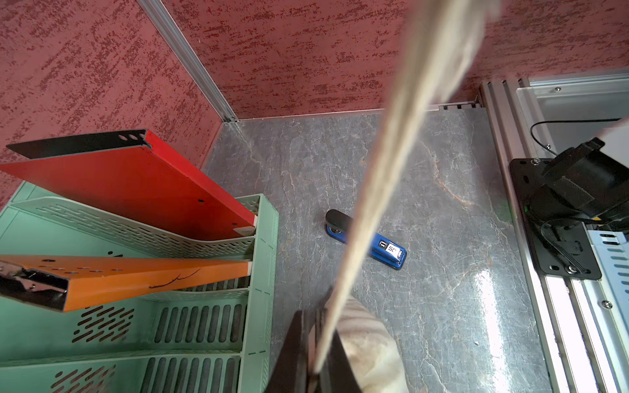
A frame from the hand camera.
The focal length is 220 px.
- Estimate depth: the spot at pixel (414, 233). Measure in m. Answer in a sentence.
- In this image, the depth of the spot at pixel (414, 233) is roughly 0.411 meters.
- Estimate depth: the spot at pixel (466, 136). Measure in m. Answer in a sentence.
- In this image, the depth of the spot at pixel (466, 136) is roughly 0.479 meters.
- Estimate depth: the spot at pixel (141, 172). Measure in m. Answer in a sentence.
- In this image, the depth of the spot at pixel (141, 172) is roughly 0.243 meters.
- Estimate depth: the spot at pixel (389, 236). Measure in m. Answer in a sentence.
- In this image, the depth of the spot at pixel (389, 236) is roughly 0.420 meters.
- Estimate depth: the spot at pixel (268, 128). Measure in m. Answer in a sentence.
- In this image, the depth of the spot at pixel (268, 128) is roughly 0.649 meters.
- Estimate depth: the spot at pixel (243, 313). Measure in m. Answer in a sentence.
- In this image, the depth of the spot at pixel (243, 313) is roughly 0.415 meters.
